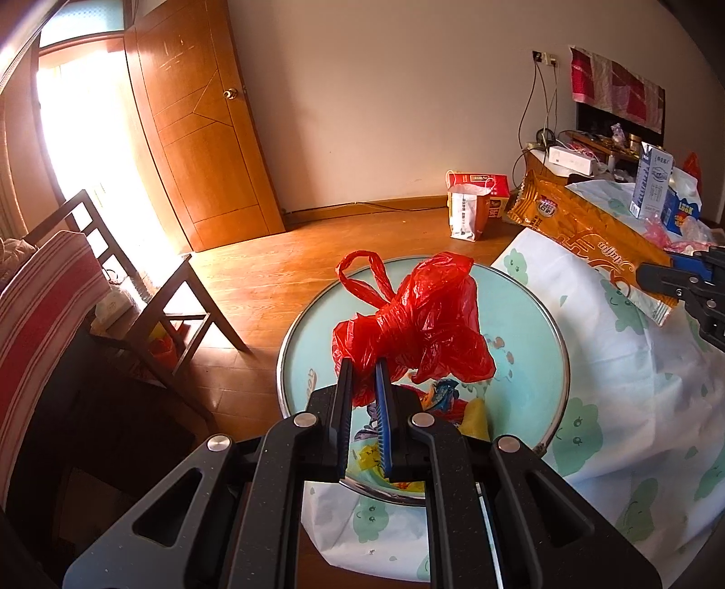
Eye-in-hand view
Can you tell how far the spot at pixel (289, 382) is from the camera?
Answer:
roughly 19.0 cm
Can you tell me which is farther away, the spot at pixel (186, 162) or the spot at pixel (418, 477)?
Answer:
the spot at pixel (186, 162)
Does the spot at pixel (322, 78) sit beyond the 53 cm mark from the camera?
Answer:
yep
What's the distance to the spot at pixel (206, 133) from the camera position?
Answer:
roughly 124.7 cm
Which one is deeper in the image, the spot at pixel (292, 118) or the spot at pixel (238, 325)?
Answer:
the spot at pixel (292, 118)
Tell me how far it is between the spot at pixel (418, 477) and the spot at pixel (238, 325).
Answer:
roughly 123.3 cm
